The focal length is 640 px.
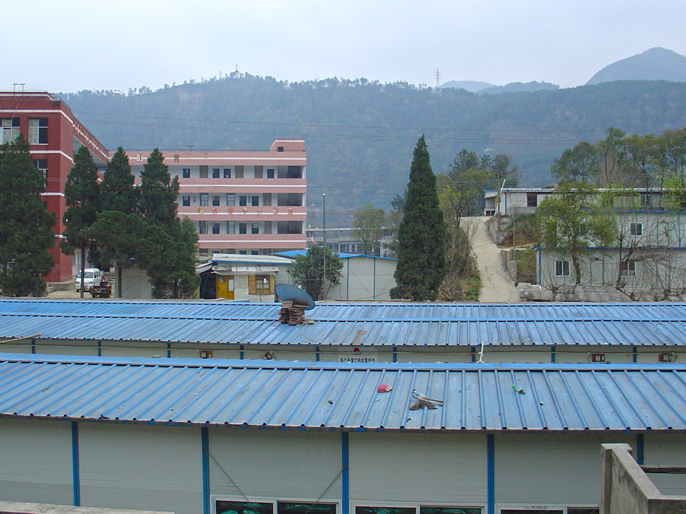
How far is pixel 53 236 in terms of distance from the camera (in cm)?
3124

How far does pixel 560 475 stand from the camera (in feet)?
26.6

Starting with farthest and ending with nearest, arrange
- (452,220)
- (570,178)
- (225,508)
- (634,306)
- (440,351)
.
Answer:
(570,178), (452,220), (634,306), (440,351), (225,508)

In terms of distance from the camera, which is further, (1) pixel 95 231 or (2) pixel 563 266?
(2) pixel 563 266

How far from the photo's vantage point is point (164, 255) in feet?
106

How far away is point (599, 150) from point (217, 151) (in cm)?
4204

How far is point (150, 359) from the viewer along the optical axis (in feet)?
36.9

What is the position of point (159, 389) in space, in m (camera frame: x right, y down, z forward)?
(-2.79, 2.02, 9.60)

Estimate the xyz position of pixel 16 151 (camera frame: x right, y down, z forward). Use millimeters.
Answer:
(-16135, -5232, 30860)

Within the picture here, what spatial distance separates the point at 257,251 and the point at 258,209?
13.3 ft

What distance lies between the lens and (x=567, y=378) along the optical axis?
32.2ft

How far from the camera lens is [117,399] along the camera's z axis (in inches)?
361

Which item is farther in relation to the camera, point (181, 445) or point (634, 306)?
point (634, 306)

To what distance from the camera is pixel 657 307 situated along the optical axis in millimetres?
18746

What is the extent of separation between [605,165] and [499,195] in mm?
13732

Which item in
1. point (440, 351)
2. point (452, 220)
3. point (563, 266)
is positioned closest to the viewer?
point (440, 351)

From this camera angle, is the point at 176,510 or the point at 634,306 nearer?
the point at 176,510

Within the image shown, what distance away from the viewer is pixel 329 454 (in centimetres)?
824

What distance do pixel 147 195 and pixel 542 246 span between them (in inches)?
908

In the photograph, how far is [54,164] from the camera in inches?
1678

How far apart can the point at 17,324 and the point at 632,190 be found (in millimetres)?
36625

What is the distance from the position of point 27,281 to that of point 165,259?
652 cm

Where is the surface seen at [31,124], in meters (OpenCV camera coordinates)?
(-21.24, -9.08, 42.70)
